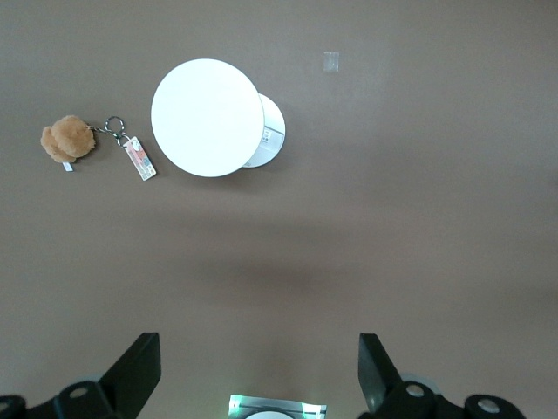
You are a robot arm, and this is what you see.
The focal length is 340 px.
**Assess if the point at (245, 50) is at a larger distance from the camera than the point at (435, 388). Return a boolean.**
false

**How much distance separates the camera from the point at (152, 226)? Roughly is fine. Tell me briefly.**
The distance between the lens and the point at (152, 226) is 60 centimetres.

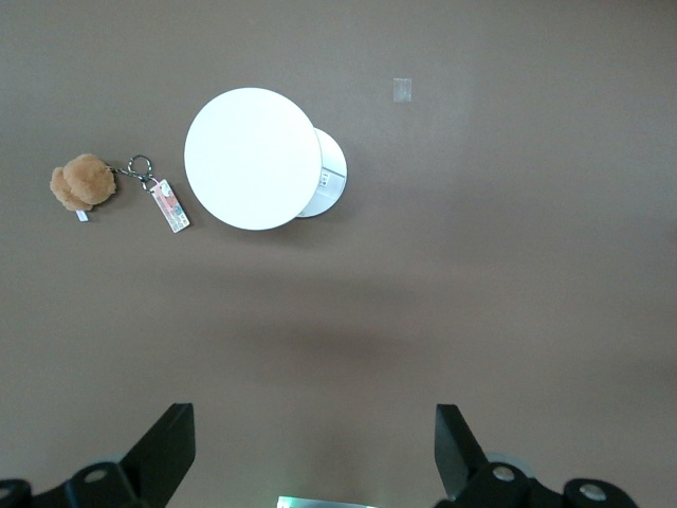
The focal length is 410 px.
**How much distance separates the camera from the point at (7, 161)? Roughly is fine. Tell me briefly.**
The distance between the lens and the point at (7, 161) is 55 centimetres.

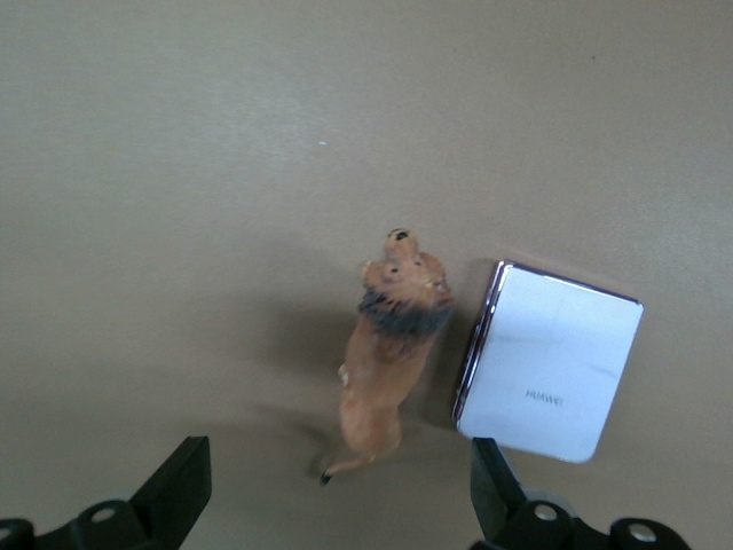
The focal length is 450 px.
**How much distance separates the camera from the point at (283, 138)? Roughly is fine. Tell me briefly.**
The distance between the lens and the point at (283, 138) is 21 centimetres.

